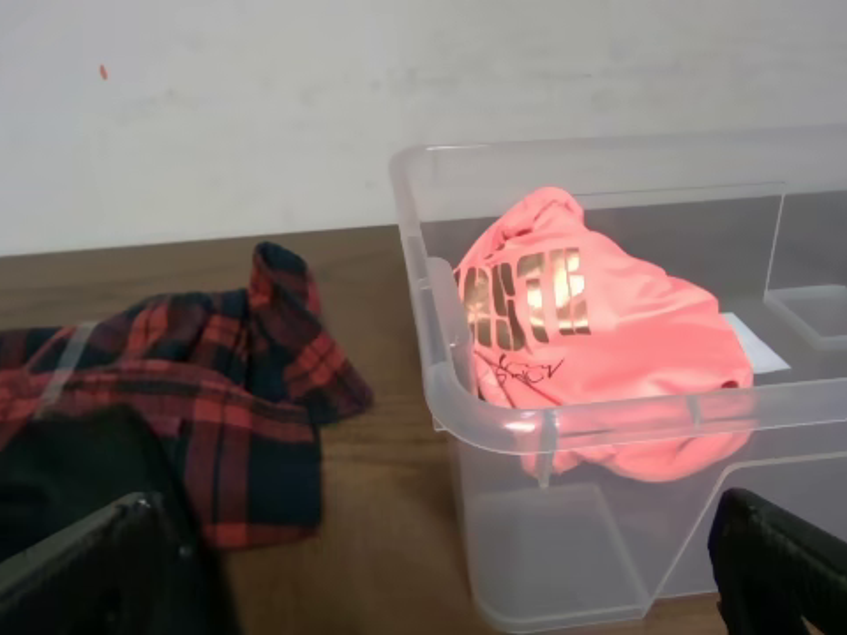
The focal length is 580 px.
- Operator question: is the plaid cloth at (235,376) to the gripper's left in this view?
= Yep
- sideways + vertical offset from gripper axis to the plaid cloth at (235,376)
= 11.2 centimetres left / 10.7 centimetres down
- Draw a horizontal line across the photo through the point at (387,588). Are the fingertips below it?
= Nope
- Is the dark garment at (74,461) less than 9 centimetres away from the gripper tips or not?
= Nope
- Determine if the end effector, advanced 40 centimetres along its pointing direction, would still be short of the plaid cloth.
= Nope
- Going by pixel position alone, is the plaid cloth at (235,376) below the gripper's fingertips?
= Nope
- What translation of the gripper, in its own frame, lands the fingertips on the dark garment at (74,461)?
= 15.5 centimetres left / 9.5 centimetres down / 12.7 centimetres forward
